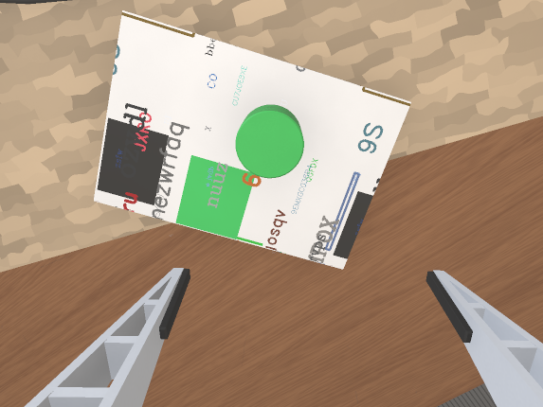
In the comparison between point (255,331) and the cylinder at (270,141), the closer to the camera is the cylinder at (270,141).
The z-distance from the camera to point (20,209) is 30.2 centimetres.
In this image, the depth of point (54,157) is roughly 28.7 centimetres.
